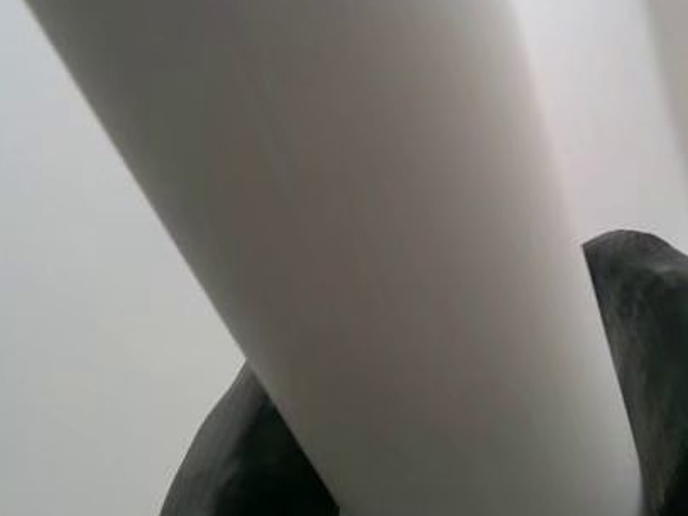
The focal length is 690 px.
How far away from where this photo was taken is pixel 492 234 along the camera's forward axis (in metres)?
0.053

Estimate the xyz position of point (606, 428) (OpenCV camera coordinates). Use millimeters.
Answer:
(23, 15, 58)

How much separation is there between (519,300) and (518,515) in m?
0.019

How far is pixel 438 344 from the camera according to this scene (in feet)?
0.176

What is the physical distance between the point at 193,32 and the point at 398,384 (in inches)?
1.24

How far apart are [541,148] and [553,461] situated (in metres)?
0.026

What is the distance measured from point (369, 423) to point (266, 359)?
1.0 centimetres

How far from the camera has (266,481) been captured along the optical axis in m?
0.063

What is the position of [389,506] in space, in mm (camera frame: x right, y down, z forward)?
(4, 22, 61)

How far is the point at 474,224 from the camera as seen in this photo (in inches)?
2.08

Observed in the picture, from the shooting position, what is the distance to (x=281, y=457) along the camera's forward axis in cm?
6.4

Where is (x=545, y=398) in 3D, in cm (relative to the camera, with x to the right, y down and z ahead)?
(1.7, 1.2, 5.5)

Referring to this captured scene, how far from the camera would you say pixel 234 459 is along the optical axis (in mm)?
65

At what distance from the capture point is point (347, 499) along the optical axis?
0.063m

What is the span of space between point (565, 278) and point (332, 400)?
22mm

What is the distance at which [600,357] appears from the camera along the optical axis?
0.058 metres

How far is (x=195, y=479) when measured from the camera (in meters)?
0.066
